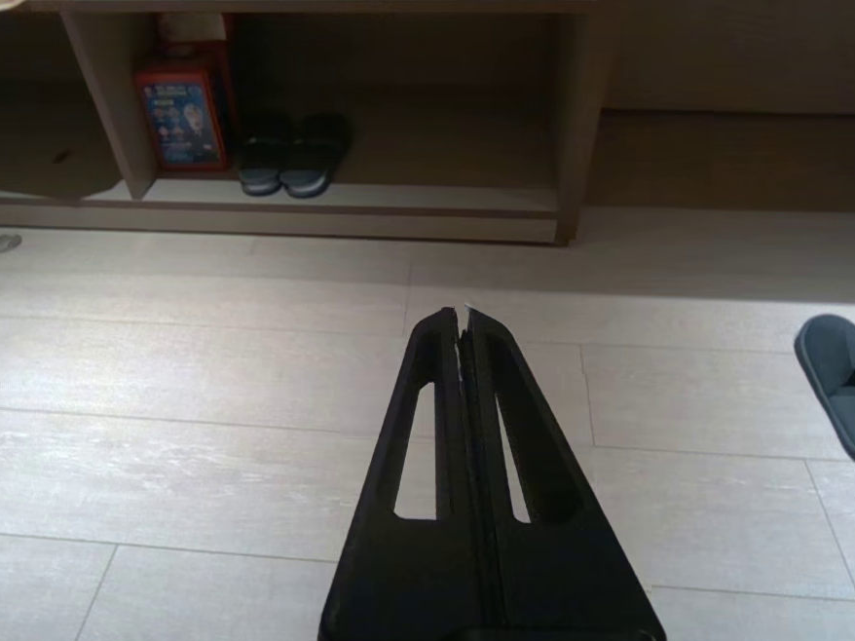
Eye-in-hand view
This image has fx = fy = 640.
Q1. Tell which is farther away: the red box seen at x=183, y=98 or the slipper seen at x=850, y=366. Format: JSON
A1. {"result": "red box"}

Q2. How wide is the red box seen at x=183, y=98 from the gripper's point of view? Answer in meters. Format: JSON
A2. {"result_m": 0.15}

